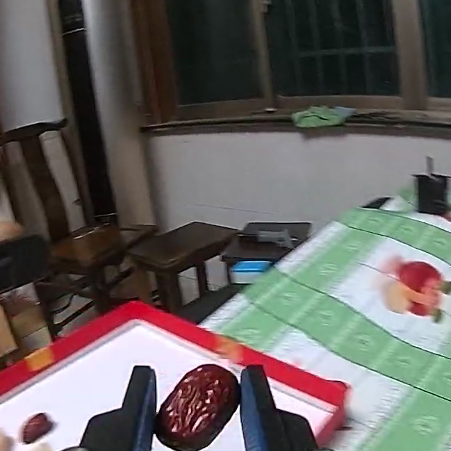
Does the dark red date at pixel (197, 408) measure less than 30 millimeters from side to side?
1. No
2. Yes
2

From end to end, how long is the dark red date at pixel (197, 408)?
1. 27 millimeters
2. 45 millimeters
1

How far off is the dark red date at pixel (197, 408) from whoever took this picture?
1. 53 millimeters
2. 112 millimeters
2

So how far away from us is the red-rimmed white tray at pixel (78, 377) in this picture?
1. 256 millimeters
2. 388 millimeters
2

